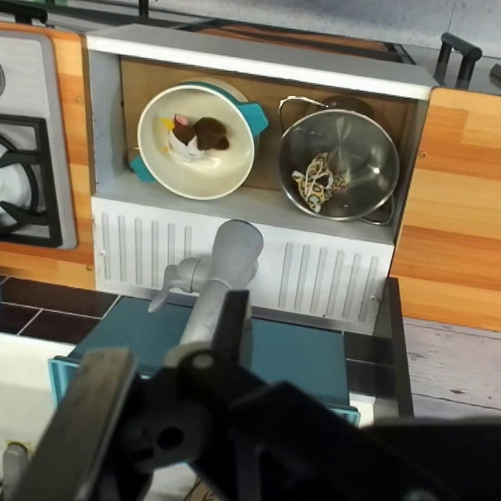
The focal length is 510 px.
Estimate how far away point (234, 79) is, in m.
0.539
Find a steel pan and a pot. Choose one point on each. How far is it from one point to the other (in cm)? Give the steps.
Steel pan: at (364, 146), depth ≈ 53.5 cm
Pot: at (197, 181), depth ≈ 55.7 cm
Difference across the image ≈ 18.2 cm
Depth difference = 55.7 - 53.5 = 2.2 cm
Total distance = sqrt(difference across the image^2 + depth difference^2) = sqrt(18.2^2 + 2.2^2) = 18.3 cm
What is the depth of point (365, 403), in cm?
45.8
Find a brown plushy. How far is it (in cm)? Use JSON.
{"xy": [211, 133], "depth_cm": 53.4}
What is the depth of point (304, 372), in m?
0.445
